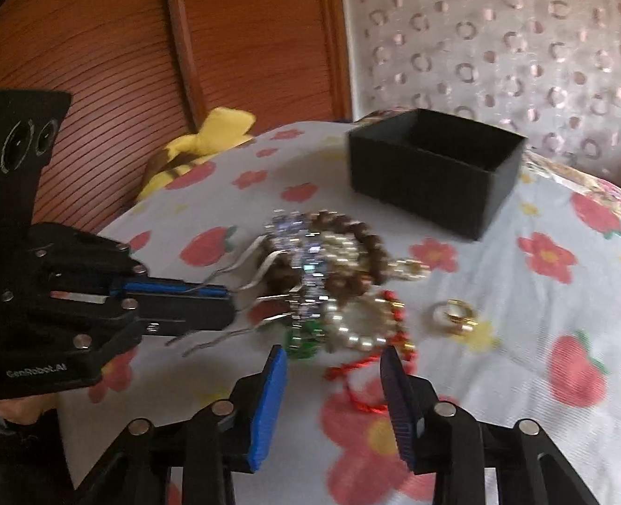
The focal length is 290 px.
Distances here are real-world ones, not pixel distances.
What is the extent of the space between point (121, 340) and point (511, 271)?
22.2 cm

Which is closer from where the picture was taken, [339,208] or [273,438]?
[273,438]

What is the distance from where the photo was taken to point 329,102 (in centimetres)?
121.2

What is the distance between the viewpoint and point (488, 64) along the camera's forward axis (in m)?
1.301

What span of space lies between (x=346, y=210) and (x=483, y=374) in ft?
0.540

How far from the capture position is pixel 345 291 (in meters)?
0.147

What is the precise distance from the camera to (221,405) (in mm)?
73

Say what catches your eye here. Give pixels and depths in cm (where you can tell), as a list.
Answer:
- wooden wardrobe [102,37]
- green bead [303,337]: 13.7 cm
- gold ring [454,316]
- yellow plush toy [195,154]: 66.8 cm
- black box [433,168]: 18.2 cm
- red cord bracelet [359,369]

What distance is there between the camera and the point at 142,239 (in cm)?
26.5

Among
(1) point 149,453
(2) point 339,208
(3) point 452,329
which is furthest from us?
(2) point 339,208

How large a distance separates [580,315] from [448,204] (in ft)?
0.407

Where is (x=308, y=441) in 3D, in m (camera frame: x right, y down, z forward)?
(-0.002, 0.083, 0.108)

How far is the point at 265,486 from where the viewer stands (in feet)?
0.306

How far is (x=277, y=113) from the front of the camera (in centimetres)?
102.4

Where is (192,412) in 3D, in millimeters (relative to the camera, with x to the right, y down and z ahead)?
(-64, 81, 125)

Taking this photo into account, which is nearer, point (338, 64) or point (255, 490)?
point (255, 490)

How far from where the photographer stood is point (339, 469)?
0.096 metres
